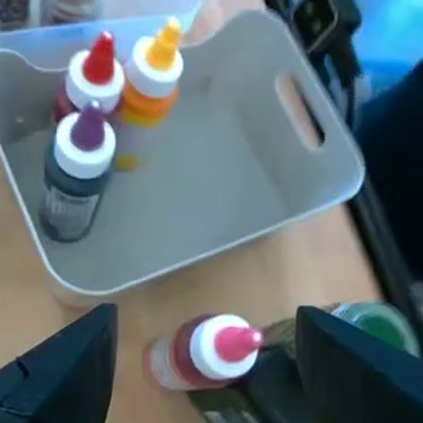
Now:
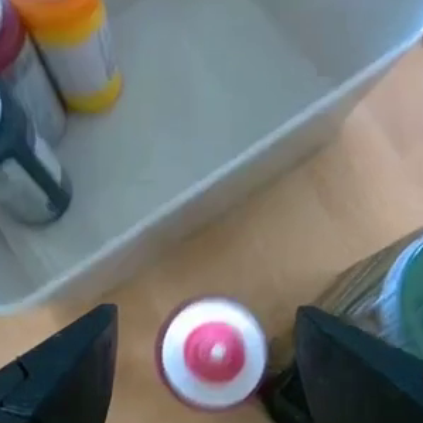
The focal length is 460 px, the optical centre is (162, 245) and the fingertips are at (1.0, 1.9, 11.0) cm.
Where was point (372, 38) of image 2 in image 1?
[320, 192]
